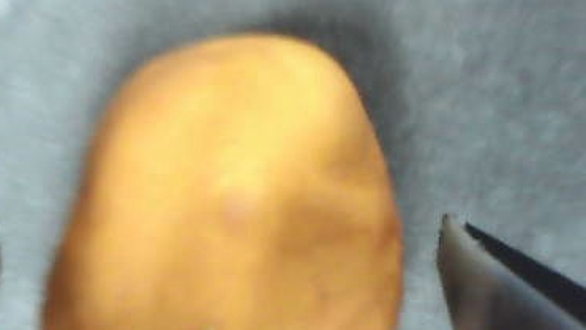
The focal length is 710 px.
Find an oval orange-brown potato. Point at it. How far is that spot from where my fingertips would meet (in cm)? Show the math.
Where the fingertips would meet: at (218, 233), depth ≈ 13.4 cm
Oval orange-brown potato: at (226, 275), depth ≈ 10.5 cm
Ahead = object depth − fingertip depth = 10.5 − 13.4 = -2.9 cm
Right of the fingertips ≈ 0.1 cm
Down from the fingertips ≈ 0.1 cm
Total distance = √(ahead² + right² + down²) = √((-2.9)² + 0.1² + 0.1²) = 2.9 cm
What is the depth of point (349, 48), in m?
0.17
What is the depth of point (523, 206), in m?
0.16
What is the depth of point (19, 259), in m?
0.17
